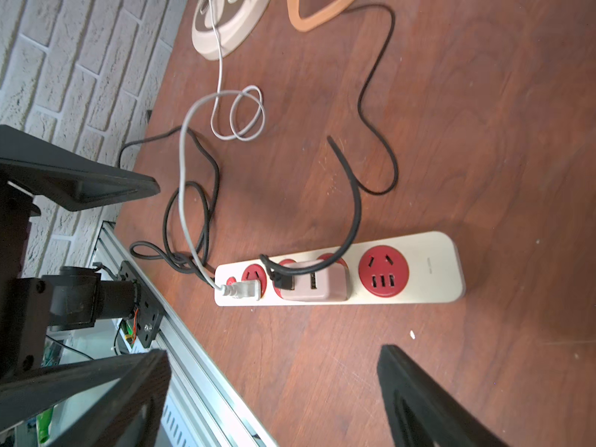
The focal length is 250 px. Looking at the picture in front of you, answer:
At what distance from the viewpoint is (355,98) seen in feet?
0.87

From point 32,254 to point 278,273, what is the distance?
2.251ft

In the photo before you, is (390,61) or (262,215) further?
(262,215)

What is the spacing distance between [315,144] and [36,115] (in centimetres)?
60.3

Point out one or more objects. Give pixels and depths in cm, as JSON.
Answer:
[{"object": "white plug", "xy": [243, 289], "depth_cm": 25.5}, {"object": "pink USB adapter", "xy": [316, 294], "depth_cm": 18.6}]

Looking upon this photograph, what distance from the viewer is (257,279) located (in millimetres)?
262

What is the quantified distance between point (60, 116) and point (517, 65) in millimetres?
747

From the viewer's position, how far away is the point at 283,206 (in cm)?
29.6

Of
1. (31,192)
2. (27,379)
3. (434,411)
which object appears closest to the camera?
(434,411)

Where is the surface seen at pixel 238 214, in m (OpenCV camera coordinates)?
(-0.082, -0.012, 0.337)

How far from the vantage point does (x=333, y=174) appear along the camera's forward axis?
0.872 feet

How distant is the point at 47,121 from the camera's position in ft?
1.59

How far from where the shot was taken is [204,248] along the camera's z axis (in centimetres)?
35.6

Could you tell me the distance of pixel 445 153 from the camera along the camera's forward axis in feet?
0.69

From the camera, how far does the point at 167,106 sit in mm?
516

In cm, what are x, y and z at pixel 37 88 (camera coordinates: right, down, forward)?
(-52.9, -25.7, 45.9)

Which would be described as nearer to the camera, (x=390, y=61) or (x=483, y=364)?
(x=483, y=364)

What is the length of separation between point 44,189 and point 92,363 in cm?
12.0
